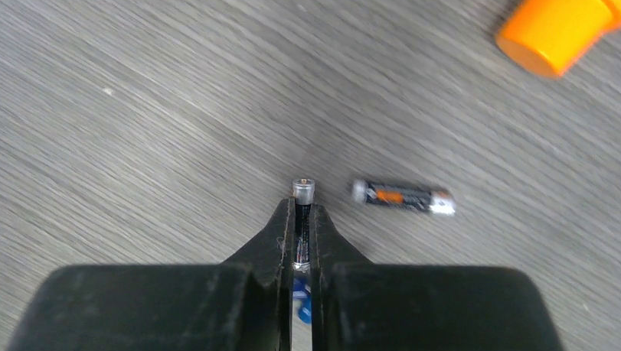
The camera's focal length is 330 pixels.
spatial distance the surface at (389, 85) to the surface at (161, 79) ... 3.9 in
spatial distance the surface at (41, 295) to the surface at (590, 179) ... 7.1 in
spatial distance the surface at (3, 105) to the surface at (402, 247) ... 7.9 in
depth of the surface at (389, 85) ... 5.4 in
